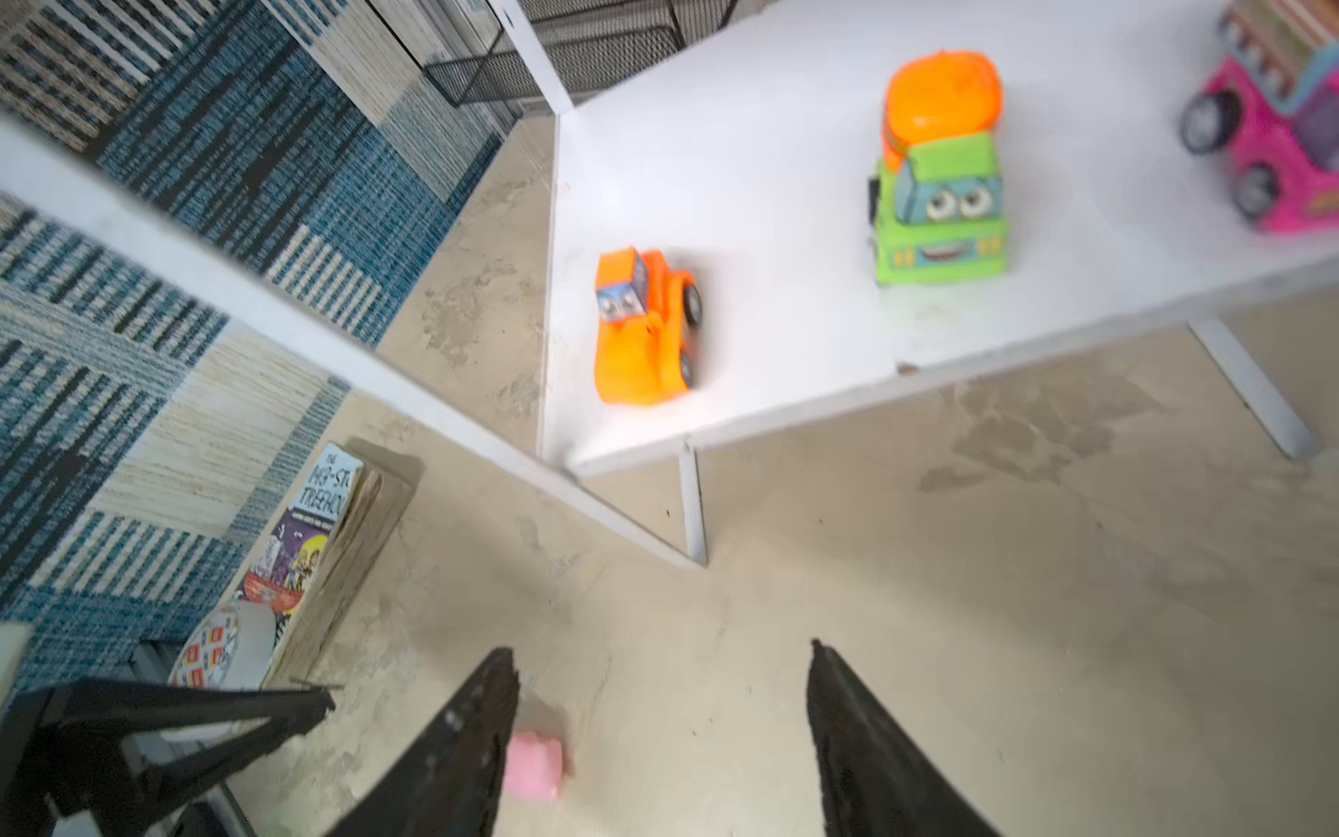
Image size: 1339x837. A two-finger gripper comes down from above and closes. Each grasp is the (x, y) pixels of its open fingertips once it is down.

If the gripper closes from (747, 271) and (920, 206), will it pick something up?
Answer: No

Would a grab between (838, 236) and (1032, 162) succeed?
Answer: Yes

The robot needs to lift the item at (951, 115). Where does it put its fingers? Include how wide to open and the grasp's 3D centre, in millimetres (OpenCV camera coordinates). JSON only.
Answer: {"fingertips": [[830, 231], [1042, 184]], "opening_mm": 52, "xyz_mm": [75, -53, 132]}

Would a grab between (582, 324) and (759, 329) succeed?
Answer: Yes

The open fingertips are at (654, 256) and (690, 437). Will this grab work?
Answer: Yes

